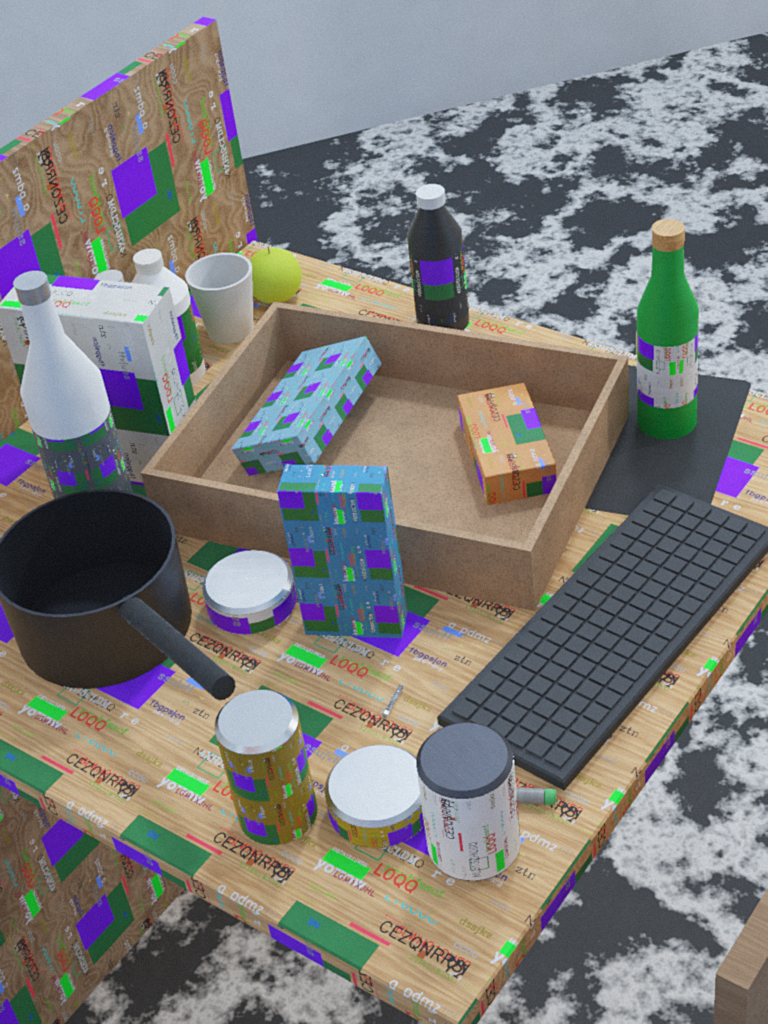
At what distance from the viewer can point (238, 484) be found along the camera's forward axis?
1.681m

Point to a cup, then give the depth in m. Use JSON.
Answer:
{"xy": [223, 295], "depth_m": 1.824}

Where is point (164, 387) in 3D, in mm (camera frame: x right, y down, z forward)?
(-215, -122, 1611)

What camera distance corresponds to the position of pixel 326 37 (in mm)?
3892

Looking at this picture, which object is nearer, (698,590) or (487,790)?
(487,790)

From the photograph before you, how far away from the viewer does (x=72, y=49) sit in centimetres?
373.4

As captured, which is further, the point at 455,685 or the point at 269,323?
the point at 269,323

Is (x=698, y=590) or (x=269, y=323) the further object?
(x=269, y=323)

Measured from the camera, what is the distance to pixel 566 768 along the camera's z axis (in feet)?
4.411

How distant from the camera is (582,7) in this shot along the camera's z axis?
4035 millimetres

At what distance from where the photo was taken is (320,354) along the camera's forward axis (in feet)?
5.764

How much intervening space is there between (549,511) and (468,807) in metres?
0.357

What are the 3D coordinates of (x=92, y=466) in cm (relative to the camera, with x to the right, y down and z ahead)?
(-27.5, -4.3, 155.3)

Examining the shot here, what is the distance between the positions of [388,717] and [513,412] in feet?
1.274

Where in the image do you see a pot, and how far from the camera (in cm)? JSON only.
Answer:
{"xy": [95, 572], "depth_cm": 160.2}

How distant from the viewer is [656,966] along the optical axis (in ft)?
7.290

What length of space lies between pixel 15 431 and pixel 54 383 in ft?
1.046

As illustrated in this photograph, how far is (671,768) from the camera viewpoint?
97.32 inches

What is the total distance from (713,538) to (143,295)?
58.9 centimetres
